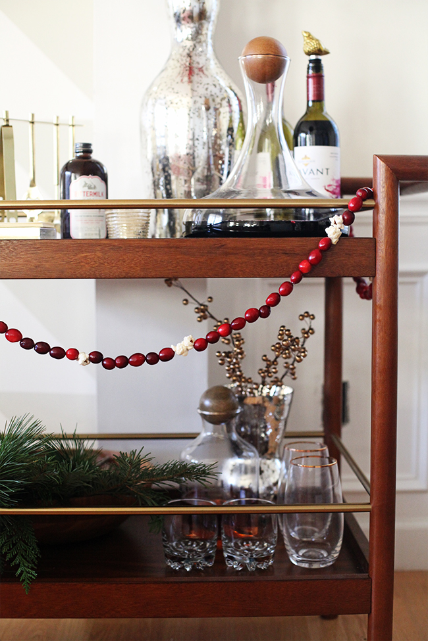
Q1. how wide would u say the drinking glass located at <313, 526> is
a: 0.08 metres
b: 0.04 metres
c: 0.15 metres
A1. a

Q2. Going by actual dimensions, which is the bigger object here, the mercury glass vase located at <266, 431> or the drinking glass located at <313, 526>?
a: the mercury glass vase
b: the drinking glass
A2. a

